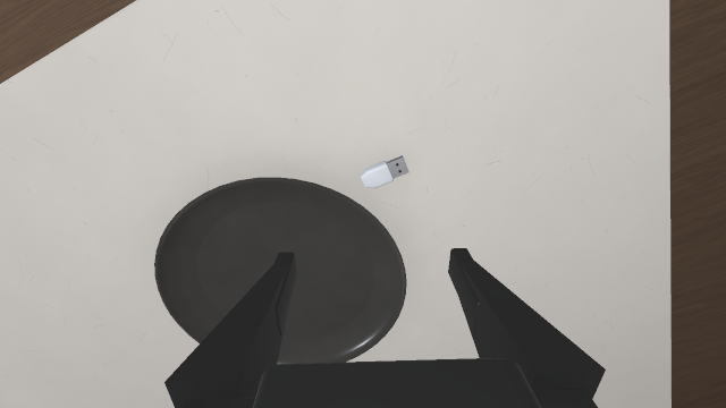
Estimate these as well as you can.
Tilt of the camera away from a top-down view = 27°
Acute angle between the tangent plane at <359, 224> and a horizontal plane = 19°
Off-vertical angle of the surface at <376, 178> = 89°
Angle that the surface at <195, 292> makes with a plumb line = 72°
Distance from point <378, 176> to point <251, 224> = 103 mm
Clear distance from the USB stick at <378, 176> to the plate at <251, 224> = 12 mm
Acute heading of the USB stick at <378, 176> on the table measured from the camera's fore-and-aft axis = 70°
